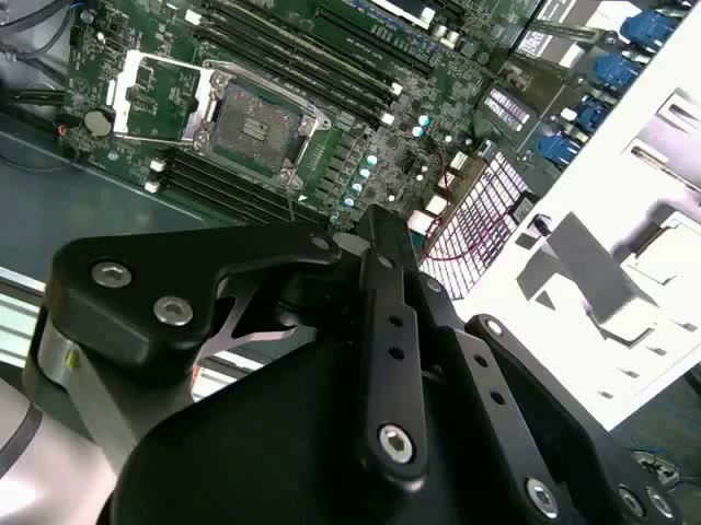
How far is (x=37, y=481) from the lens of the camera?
375 mm

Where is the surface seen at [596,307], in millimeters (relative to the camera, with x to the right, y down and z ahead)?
(163, 31, 284)

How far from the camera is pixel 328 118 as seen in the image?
33.4 cm

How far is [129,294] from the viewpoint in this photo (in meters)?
0.071

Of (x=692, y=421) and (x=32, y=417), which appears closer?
(x=32, y=417)

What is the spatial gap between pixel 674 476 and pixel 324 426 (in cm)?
256.0

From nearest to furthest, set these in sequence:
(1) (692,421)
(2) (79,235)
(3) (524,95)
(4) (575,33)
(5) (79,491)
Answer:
(4) (575,33), (3) (524,95), (2) (79,235), (5) (79,491), (1) (692,421)

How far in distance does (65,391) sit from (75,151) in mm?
342

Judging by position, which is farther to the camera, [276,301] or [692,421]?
[692,421]

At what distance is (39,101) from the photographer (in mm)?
344

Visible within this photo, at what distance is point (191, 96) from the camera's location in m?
0.330

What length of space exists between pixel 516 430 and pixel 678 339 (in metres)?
0.509

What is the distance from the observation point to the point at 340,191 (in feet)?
1.197

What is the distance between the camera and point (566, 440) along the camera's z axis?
0.090 m

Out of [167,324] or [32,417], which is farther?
[32,417]

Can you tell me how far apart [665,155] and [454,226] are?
19.2 centimetres

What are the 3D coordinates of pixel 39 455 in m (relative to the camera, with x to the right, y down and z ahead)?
(-0.276, 0.175, 0.384)

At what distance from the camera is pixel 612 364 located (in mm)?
485

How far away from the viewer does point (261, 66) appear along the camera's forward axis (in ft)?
1.032

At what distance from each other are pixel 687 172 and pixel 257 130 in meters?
0.354

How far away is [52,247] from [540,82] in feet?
1.026

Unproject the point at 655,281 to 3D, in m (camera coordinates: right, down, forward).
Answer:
(0.288, 0.020, 0.403)

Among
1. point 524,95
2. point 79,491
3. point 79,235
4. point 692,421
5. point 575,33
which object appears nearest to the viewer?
point 575,33
